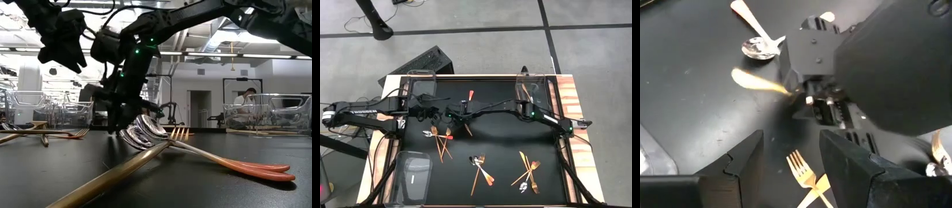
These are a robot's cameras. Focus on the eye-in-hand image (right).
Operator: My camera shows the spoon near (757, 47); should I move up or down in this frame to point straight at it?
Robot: Up.
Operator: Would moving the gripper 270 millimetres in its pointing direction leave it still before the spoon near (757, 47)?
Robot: No.
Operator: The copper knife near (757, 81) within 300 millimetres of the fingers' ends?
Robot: Yes.
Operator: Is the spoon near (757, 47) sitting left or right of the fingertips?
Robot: Left.
